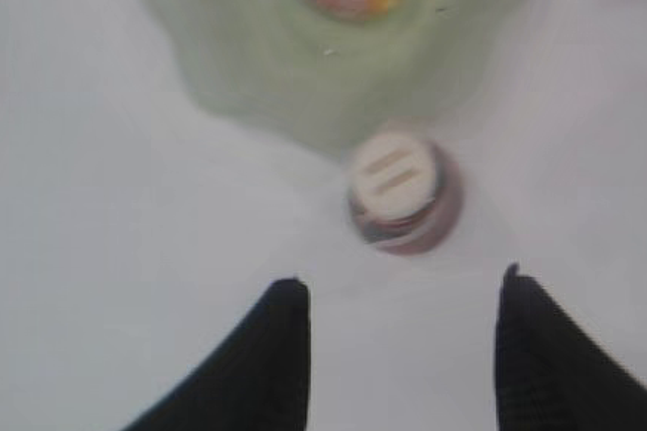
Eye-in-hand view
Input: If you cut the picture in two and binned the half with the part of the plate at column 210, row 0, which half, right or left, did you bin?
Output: left
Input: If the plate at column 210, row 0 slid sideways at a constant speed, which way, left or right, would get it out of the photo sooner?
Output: left
